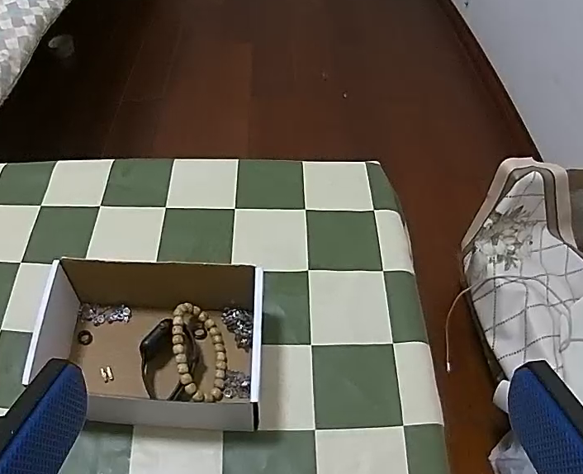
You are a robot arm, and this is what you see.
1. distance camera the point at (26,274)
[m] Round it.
Approximately 0.48 m
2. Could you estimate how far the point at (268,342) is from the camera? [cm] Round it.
Approximately 46 cm
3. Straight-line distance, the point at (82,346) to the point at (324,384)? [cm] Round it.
Approximately 22 cm
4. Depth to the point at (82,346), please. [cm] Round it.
Approximately 44 cm
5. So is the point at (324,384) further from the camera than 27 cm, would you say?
Yes
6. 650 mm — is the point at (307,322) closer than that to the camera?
Yes
